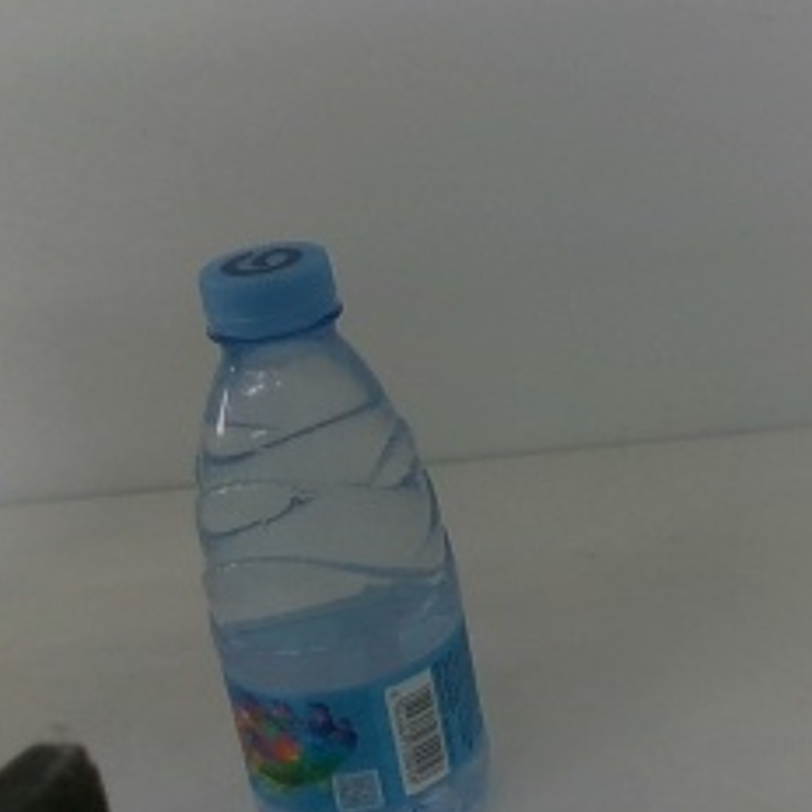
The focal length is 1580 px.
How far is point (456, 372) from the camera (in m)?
0.652
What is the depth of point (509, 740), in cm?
46.5
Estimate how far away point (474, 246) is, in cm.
62.6
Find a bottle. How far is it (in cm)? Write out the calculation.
Pixel: (337, 603)
Opposite edges: (206, 580), (447, 537)
Size in the image = sqrt((447 - 206)**2 + (580 - 537)**2) = 245 px
True size ~ 6.1 cm
Depth = focal length * true size / size in the image = 1580 * 6.1 / 245 = 39.3 cm
